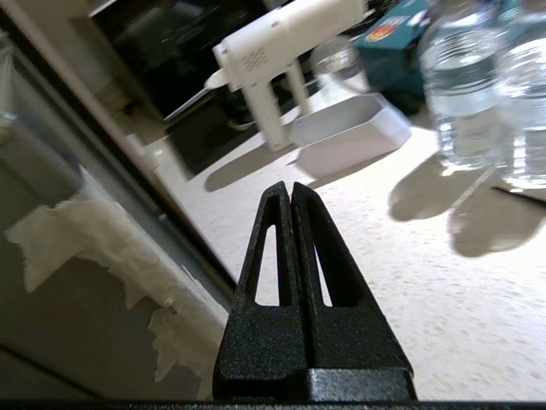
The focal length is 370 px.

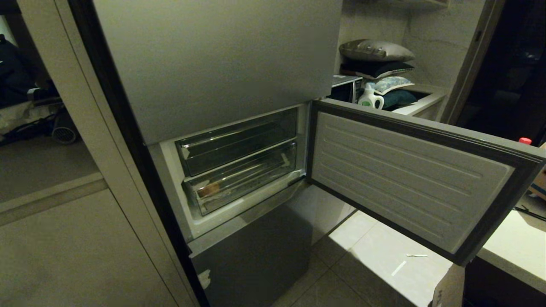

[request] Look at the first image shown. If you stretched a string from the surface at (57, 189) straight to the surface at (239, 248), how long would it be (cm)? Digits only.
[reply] 38.1
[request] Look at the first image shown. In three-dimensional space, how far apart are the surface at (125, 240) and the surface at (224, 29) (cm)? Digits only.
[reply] 88.6
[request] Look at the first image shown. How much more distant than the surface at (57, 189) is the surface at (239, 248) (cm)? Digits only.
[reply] 37.5
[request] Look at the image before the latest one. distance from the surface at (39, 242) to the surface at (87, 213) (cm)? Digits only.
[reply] 2.1
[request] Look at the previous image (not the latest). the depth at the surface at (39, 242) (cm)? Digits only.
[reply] 11.5
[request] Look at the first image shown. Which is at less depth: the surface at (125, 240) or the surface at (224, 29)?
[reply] surface at (125, 240)
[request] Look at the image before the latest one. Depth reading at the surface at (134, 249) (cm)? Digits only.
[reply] 12.4
